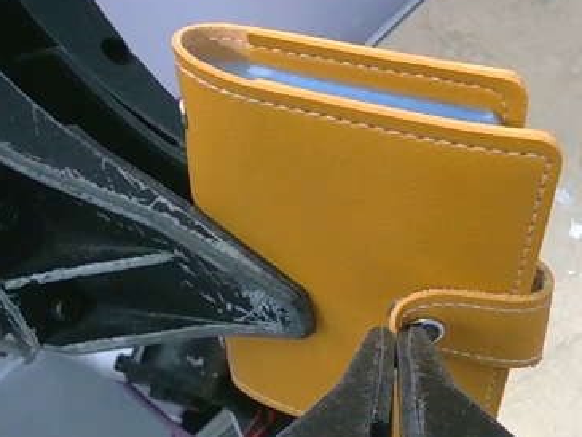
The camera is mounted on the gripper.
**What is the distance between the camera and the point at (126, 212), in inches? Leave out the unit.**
6.5

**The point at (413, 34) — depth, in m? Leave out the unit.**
0.707

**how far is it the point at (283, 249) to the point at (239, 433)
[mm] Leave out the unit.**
482

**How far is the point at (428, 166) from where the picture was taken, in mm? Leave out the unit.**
131

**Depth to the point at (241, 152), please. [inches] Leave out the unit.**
5.9

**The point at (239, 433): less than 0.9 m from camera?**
Yes.

